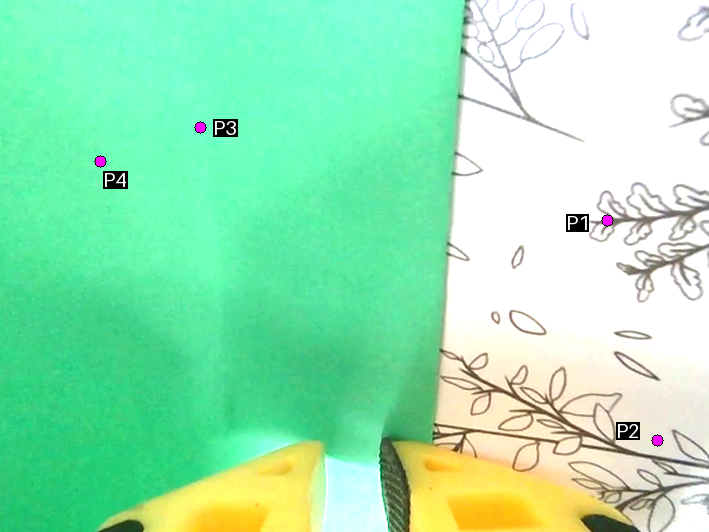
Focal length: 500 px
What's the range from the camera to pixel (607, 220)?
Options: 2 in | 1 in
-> 2 in
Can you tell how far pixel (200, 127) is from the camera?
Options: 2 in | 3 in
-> 3 in
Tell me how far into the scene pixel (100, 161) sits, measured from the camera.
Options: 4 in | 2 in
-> 4 in
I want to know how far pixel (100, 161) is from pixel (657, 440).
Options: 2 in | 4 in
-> 4 in
